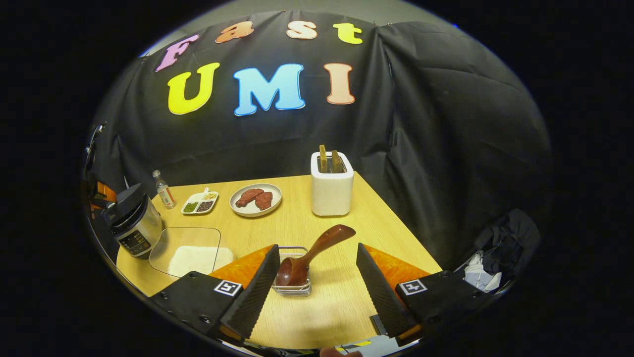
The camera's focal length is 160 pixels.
Guess how far the wooden spoon at pixel <309, 258> is from the lens.
About 22.4 centimetres.

what is distance between the spot at <237, 209> and the wooden spoon at pixel <309, 258>
About 38.7 centimetres.

Not the pixel distance, the real one: how far is the spot at <234, 103> from the spot at <281, 300>?
About 84.4 centimetres.

The spot at <306, 219> — depth?
About 47.2 centimetres.

